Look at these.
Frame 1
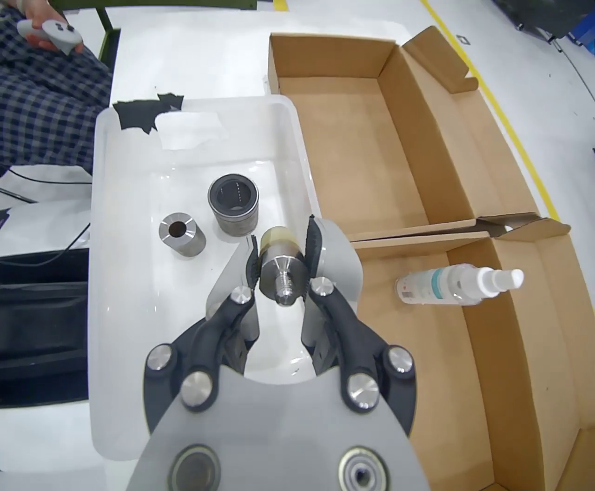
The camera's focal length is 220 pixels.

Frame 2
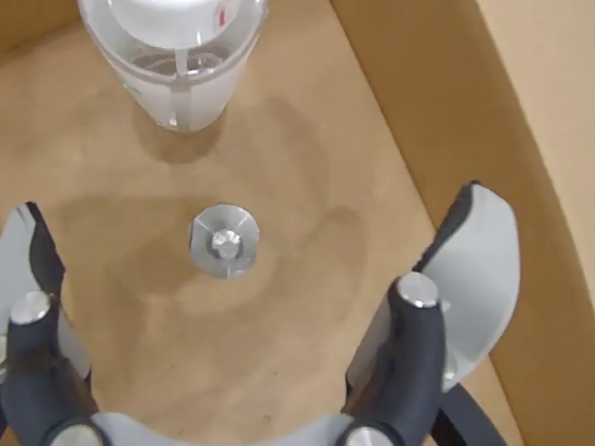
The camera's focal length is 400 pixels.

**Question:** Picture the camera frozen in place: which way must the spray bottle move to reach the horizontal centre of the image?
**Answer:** right

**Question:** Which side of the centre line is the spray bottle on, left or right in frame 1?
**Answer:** right

